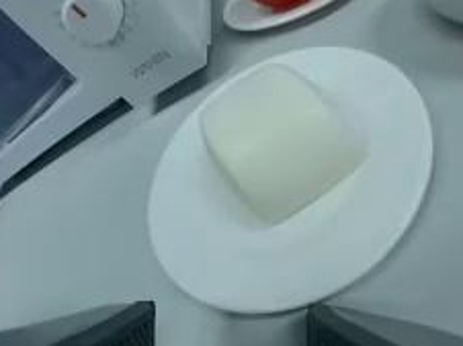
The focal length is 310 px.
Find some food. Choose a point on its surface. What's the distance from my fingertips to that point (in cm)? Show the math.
Where the fingertips would meet: at (219, 300), depth ≈ 10.7 cm
Food: at (277, 146), depth ≈ 12.8 cm
Ahead = object depth - fingertip depth = 12.8 - 10.7 = 2.1 cm
Right of the fingertips ≈ 2.3 cm
Down from the fingertips ≈ -5.7 cm
Distance = √(ahead² + right² + down²) = √(2.1² + 2.3² + (-5.7)²) = 6.5 cm
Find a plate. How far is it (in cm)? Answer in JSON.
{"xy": [236, 265], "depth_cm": 13.7}
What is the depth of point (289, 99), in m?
0.131
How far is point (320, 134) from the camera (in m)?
0.126
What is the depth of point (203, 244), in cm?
15.2
